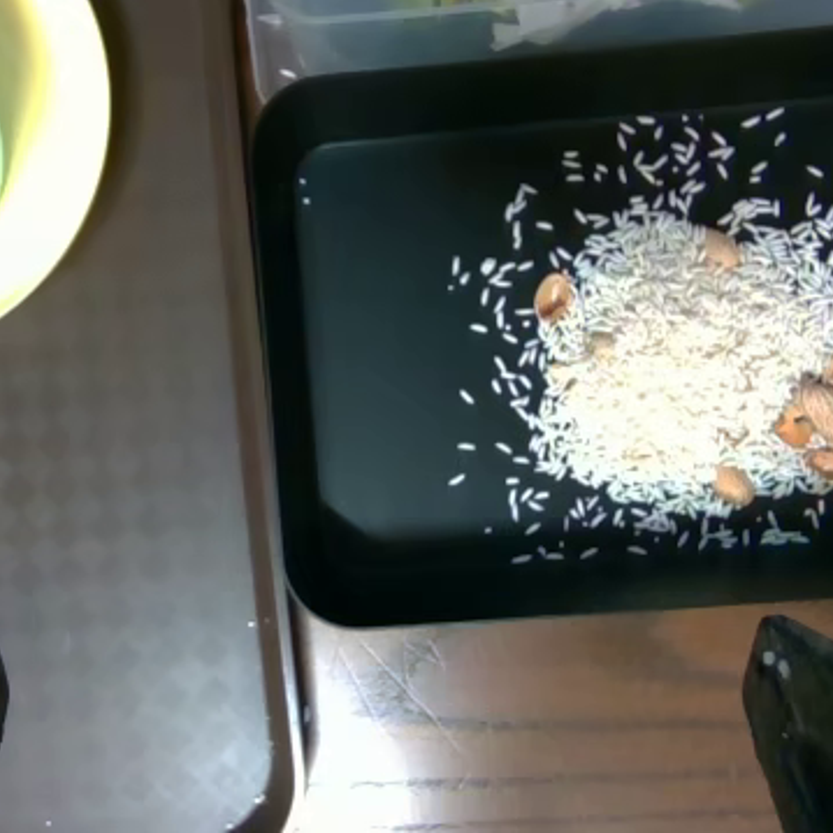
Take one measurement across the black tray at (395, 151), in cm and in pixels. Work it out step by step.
True size ≈ 19.2 cm
Edges: (662, 48), (700, 603)
Apparent size = sqrt((700 - 662)^2 + (603 - 48)^2) = 556 px
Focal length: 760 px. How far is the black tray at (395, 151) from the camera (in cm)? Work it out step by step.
Depth = focal length * true size / apparent size = 760 * 19.2 / 556 = 26.2 cm
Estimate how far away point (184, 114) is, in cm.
29.2
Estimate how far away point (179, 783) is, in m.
0.301
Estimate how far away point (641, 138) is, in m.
0.283
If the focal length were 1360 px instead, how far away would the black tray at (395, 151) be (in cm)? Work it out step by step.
Depth = focal length * true size / apparent size = 1360 * 19.2 / 556 = 47.0 cm
